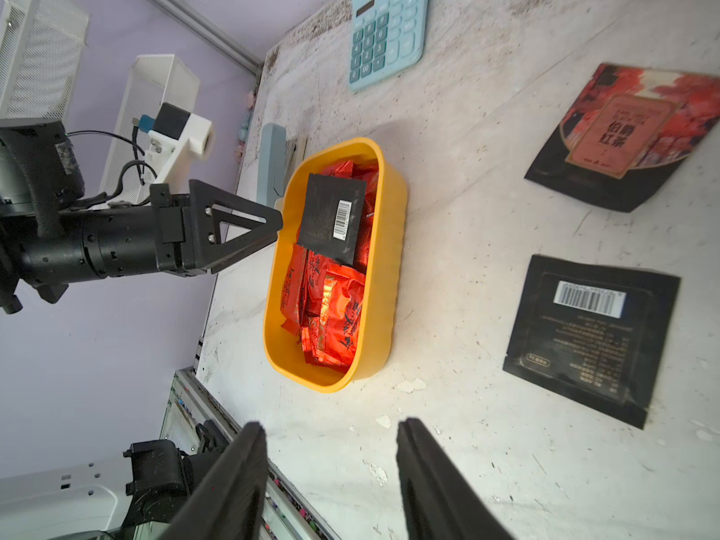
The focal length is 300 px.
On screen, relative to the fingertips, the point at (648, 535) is lower.
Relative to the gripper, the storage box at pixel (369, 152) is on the right.
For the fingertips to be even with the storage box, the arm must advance 28 centimetres.
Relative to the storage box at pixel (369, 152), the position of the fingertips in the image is lower.
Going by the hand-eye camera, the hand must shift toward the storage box up.
